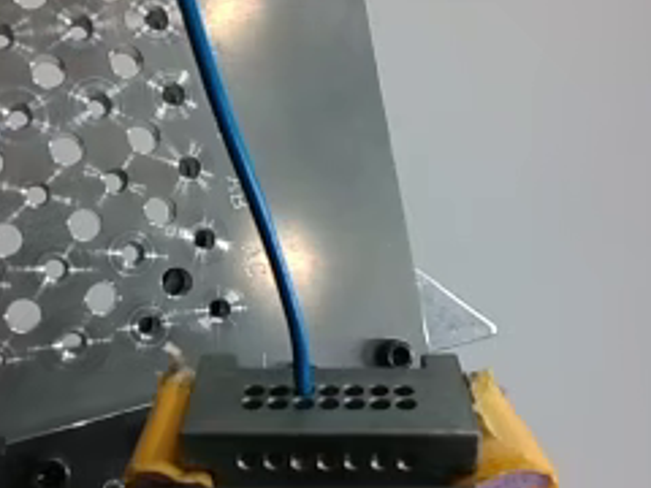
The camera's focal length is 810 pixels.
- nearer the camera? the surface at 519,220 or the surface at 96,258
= surface at 96,258
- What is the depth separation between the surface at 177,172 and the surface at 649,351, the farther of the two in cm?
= 11.1
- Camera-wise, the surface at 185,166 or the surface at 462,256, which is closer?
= surface at 185,166
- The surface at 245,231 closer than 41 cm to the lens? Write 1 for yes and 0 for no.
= 1
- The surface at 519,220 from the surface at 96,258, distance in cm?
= 16.7
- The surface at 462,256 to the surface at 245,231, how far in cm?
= 10.1
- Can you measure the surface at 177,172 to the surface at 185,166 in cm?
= 0.3
